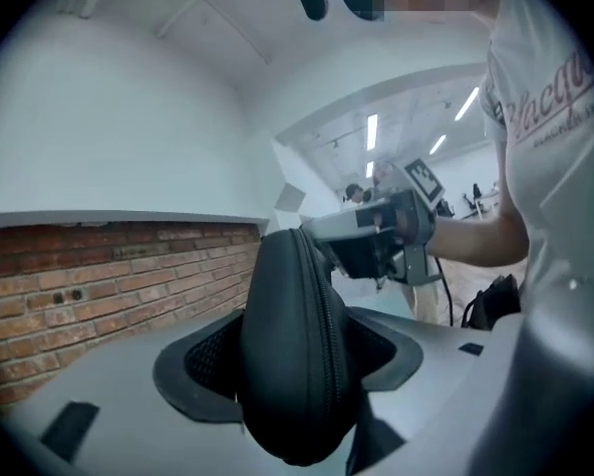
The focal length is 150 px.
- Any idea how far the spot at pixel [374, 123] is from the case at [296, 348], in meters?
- 3.392 meters.
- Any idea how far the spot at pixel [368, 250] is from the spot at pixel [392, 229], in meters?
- 0.038 meters.
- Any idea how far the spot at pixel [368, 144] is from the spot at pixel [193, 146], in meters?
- 3.367 meters.
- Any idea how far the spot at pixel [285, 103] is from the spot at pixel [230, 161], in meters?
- 0.833 meters.
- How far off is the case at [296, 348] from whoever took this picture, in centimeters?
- 6.7 centimeters.
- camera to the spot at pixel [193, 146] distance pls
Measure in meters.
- 0.667 meters.
